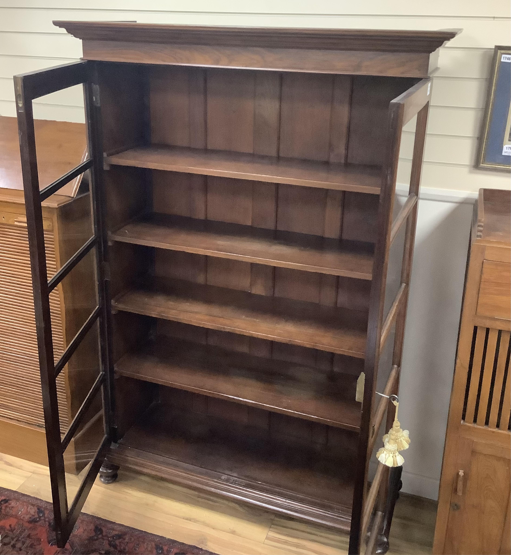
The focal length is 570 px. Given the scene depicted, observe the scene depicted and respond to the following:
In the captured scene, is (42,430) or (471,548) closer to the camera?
(471,548)

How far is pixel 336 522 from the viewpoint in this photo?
185 cm

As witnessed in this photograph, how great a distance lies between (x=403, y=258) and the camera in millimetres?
1846

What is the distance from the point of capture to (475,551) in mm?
1804

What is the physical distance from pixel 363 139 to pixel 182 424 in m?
1.29

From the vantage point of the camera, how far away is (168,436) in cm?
219

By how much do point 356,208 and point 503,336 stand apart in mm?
601

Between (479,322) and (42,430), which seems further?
(42,430)

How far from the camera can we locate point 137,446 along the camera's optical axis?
83.7 inches

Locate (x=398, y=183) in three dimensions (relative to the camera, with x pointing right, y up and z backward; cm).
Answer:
(37, 24, -148)

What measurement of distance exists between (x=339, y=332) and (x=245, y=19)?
3.60ft

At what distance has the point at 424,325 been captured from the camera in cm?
206

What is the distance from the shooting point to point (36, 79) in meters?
1.41

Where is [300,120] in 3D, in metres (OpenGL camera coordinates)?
(0.15, 0.51, -1.83)

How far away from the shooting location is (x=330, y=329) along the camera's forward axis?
5.98 feet

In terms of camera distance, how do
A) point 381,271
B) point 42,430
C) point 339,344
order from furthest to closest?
point 42,430 > point 339,344 > point 381,271

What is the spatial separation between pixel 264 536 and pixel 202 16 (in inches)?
72.3

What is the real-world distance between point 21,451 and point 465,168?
6.62ft

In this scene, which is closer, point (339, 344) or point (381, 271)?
point (381, 271)

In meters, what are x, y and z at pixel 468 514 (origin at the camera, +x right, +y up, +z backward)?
(0.67, -0.74, -1.78)

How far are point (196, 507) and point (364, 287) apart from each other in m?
1.03

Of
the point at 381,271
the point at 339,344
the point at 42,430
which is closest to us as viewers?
the point at 381,271

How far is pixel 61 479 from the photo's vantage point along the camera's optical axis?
178cm
